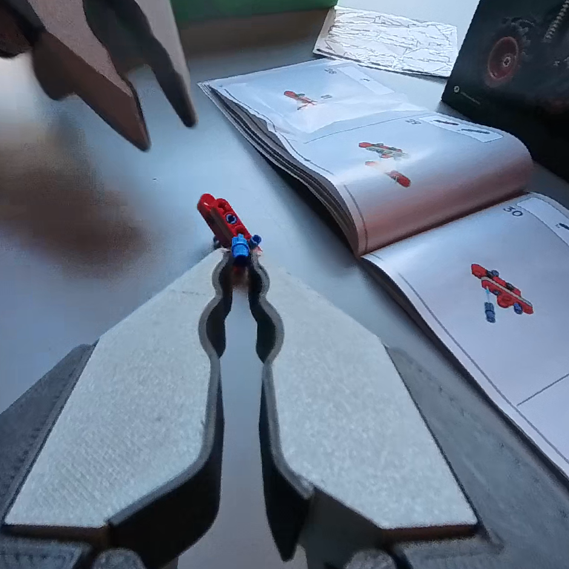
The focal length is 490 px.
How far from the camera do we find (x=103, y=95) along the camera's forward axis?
0.22 meters

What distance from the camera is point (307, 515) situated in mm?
69

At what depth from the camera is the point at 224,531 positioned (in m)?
0.16

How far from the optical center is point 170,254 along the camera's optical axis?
0.24 m

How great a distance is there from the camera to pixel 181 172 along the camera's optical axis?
0.28 metres

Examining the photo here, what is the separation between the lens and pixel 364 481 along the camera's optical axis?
0.07 m

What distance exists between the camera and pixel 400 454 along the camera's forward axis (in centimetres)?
7.5

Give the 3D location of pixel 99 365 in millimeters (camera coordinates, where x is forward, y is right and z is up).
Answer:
(87, -35, -15)

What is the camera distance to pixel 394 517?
66 millimetres

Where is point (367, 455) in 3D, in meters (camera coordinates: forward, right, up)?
(0.074, 0.012, -0.026)

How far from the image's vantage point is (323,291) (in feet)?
0.78

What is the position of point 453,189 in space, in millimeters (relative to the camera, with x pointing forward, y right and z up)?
(275, 89, 51)
